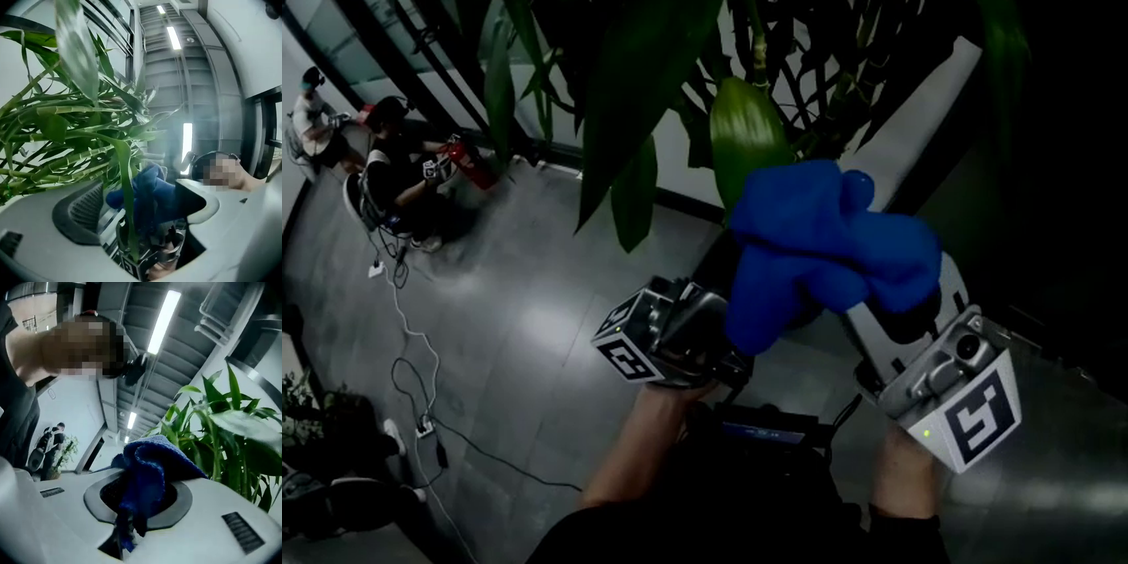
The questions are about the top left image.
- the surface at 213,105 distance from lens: 160 centimetres
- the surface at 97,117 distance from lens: 24 centimetres
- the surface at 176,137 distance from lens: 210 centimetres
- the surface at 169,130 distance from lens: 214 centimetres
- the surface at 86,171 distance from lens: 20 centimetres
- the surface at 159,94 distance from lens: 209 centimetres
